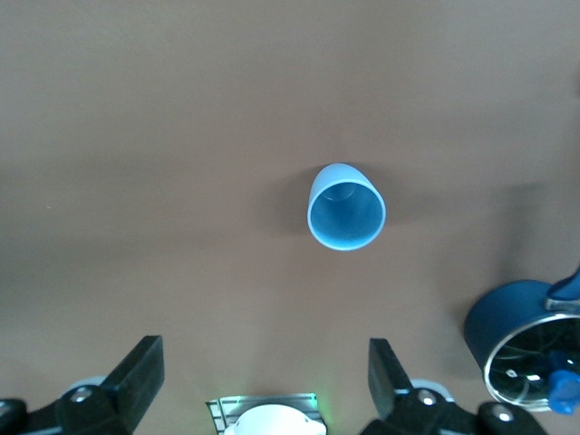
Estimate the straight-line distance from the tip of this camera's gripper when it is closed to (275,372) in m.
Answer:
0.468

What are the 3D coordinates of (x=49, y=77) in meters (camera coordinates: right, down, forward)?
(-0.280, -0.163, 0.401)

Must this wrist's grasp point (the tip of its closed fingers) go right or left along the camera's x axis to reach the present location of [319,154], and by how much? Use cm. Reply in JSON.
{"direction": "right", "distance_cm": 4.4}

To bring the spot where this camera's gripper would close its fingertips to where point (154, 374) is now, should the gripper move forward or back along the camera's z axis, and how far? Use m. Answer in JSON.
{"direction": "back", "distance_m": 0.022}

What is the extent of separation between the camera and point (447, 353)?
1.847ft

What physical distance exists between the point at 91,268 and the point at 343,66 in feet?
1.452

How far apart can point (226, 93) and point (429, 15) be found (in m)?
0.235

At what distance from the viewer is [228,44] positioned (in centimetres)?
38.3

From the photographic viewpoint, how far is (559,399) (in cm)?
42.5

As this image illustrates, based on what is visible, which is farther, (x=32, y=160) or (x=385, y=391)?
(x=32, y=160)

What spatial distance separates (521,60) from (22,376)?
0.879 m

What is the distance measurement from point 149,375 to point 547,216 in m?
0.513

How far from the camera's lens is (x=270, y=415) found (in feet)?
1.968

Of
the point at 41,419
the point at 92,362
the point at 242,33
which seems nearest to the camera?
the point at 41,419

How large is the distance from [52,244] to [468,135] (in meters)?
0.573

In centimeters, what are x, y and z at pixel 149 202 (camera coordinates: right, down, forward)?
(-19.0, -2.2, 46.3)

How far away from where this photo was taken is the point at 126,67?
0.394m

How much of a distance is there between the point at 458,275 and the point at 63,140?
555mm

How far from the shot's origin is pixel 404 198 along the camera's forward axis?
45.3cm

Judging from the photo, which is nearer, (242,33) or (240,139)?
(242,33)

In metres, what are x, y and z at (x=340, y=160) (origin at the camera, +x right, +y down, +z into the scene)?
(0.059, -0.072, 0.434)

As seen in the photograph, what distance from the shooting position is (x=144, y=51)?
38.7 cm

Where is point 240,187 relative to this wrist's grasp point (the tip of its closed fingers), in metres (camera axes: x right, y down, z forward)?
(-0.055, -0.101, 0.288)

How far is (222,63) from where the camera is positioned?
15.39 inches

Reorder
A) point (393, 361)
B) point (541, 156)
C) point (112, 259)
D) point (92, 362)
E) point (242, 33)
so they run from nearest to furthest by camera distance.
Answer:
1. point (393, 361)
2. point (242, 33)
3. point (541, 156)
4. point (112, 259)
5. point (92, 362)

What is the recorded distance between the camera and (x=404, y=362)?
573 mm

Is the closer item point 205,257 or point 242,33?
point 242,33
